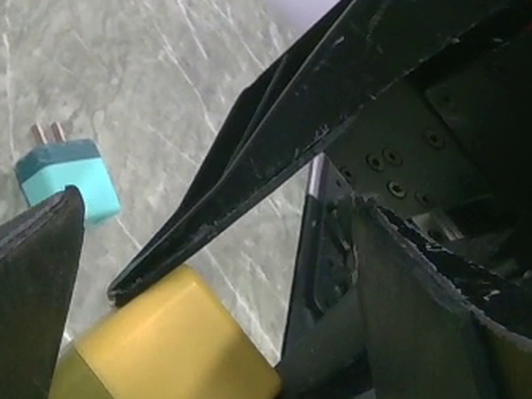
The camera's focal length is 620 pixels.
<question>What's the along-axis gap between the gripper tips and the teal plug near 59,163, in mm? Tell me briefly.</question>
<answer>Roughly 109 mm.</answer>
<question>sideways offset the yellow plug near 168,382 vs gripper
Use mm. Tell me briefly.</question>
<answer>Maybe 9 mm to the left.</answer>
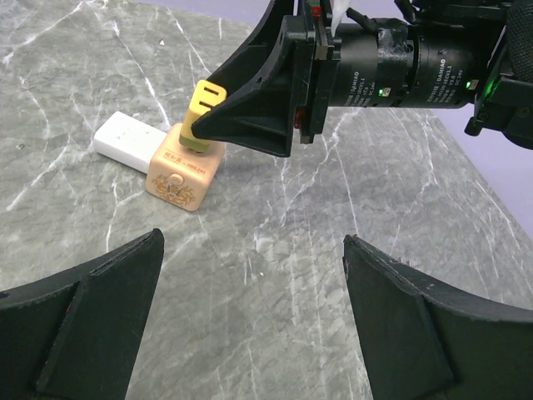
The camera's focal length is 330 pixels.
<question>What's the along-axis gap between the gripper tips and the beige socket block near 180,175, in mm? Tell me briefly.</question>
<answer>Roughly 124 mm.</answer>
<question>sideways offset the white adapter near 125,139 vs gripper
Use mm. Tell me briefly.</question>
<answer>Maybe 133 mm to the left.</answer>
